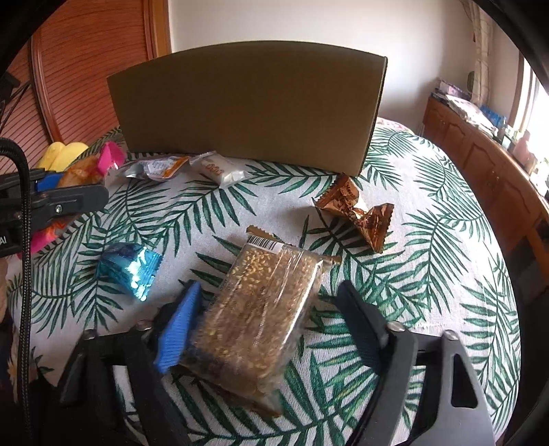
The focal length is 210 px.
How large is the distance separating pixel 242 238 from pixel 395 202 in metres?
0.144

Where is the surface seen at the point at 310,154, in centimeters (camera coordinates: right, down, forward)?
(3.9, -6.9, 19.1)

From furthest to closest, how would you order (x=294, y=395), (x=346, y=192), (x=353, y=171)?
(x=353, y=171) > (x=346, y=192) > (x=294, y=395)

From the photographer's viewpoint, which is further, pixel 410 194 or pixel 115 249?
pixel 410 194

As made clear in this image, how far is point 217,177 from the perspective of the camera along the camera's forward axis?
0.177 metres

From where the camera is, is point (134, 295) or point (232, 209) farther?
point (232, 209)

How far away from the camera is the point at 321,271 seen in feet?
0.342

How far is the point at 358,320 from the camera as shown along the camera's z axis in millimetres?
81

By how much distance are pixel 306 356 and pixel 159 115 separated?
25.7cm

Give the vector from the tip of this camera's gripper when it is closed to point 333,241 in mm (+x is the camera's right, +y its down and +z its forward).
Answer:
(45, -27, 17)

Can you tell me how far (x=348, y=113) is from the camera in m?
0.148

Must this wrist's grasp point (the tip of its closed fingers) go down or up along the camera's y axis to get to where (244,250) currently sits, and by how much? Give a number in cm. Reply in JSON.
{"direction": "up", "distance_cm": 2.4}

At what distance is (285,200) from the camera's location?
173 mm

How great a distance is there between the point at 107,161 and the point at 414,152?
36.1cm

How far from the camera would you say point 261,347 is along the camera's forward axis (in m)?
0.080

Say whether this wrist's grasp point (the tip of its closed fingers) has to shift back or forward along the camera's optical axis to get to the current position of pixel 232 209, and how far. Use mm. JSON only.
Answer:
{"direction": "forward", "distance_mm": 37}

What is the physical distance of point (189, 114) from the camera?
0.183m

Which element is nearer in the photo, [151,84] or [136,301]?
[136,301]

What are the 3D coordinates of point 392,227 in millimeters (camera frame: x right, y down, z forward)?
(101, 0, 153)

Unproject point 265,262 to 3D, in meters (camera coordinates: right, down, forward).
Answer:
(-0.002, 0.018, 0.107)

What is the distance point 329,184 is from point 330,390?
0.166 meters

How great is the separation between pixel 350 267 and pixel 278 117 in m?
0.136

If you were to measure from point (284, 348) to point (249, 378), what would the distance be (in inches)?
0.81

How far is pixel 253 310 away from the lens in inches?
3.57

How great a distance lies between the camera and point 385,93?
4.692 ft

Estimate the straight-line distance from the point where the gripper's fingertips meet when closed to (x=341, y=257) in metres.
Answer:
0.051

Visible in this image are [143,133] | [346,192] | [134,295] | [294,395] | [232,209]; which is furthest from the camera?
[143,133]
